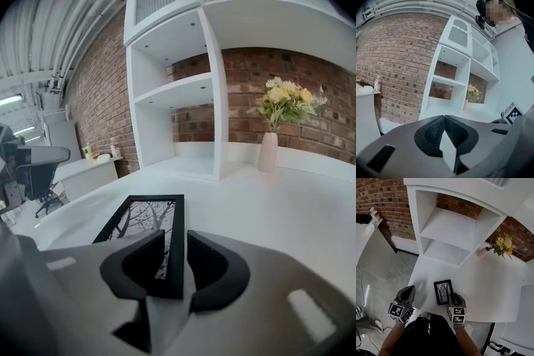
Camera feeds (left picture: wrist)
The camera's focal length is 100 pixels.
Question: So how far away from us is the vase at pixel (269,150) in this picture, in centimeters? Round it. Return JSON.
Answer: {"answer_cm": 25}

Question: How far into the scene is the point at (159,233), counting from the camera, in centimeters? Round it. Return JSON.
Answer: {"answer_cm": 10}

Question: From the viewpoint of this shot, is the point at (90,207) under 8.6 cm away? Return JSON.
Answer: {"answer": false}

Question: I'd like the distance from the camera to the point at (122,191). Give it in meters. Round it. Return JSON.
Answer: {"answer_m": 0.24}

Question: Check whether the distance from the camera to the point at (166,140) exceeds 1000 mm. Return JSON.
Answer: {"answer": false}

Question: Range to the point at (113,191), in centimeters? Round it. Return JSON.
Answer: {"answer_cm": 25}

